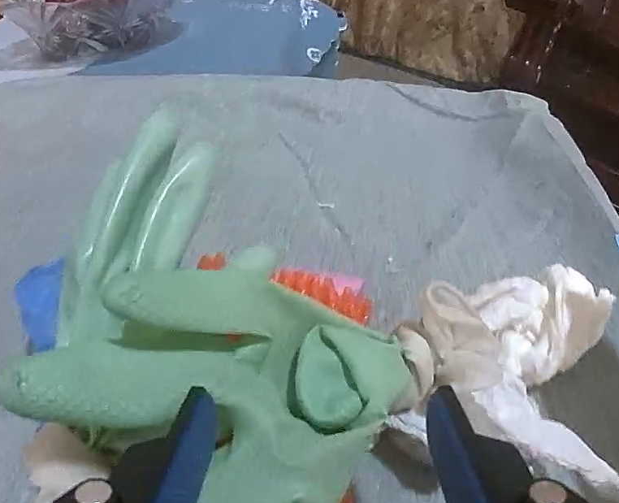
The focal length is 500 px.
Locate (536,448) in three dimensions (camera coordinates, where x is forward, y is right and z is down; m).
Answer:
(0.159, 0.083, 0.071)

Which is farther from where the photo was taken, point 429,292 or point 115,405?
point 429,292

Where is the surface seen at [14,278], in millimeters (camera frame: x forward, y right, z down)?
(236, -160, 12)

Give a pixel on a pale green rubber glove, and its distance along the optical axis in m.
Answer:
[239,363], 0.135 m

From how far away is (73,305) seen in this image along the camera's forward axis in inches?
6.09

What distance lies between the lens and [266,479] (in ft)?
0.39

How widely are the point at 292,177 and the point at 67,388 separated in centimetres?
22.7

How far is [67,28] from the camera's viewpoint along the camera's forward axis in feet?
1.55

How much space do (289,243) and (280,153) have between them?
0.09 meters

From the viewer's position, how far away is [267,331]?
0.460ft

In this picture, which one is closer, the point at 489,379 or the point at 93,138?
the point at 489,379

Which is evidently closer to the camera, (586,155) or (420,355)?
(420,355)

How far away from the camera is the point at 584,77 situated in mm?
1187

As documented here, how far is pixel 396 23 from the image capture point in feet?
6.68

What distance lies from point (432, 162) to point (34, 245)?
264 millimetres

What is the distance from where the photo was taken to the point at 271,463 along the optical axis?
122mm

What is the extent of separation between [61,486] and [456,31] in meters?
2.17

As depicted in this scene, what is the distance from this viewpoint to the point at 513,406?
0.17m
